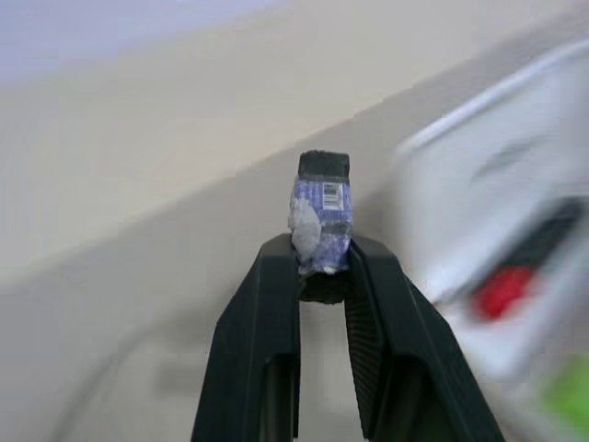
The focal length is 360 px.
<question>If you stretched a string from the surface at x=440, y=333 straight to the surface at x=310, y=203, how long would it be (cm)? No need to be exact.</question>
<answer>About 4cm</answer>
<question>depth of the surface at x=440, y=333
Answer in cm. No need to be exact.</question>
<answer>About 6cm</answer>
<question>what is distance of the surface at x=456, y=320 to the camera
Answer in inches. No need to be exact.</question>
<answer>About 7in</answer>
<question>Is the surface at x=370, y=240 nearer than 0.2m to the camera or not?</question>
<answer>Yep</answer>
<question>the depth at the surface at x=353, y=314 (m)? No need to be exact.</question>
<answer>About 0.08m</answer>
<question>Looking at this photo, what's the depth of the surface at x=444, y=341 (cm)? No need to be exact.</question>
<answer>About 6cm</answer>
